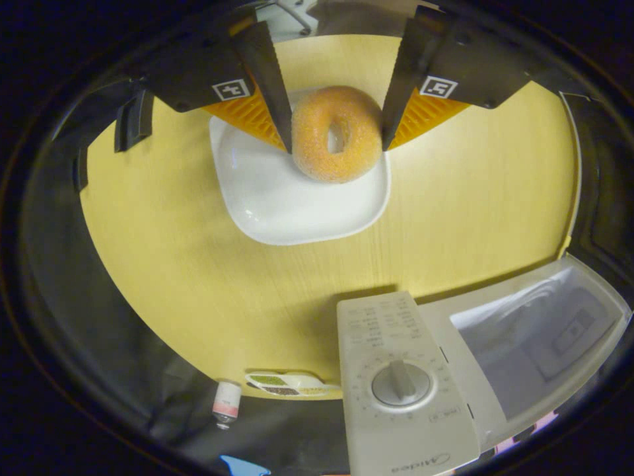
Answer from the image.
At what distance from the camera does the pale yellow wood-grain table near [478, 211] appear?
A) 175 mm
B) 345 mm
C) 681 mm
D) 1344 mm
A)
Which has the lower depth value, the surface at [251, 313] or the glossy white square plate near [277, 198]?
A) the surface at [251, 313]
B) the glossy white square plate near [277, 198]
B)
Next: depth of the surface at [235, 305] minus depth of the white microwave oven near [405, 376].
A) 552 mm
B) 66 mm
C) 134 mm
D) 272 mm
C)
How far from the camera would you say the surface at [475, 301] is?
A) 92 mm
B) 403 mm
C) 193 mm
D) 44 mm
C)
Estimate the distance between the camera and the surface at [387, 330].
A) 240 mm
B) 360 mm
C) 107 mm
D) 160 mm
D)
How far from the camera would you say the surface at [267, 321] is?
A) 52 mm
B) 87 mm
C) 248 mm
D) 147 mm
C)
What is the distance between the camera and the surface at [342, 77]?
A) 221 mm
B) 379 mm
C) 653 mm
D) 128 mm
D)
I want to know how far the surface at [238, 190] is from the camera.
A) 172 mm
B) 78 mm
A)
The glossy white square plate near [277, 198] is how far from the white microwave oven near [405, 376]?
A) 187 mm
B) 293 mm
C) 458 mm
A)
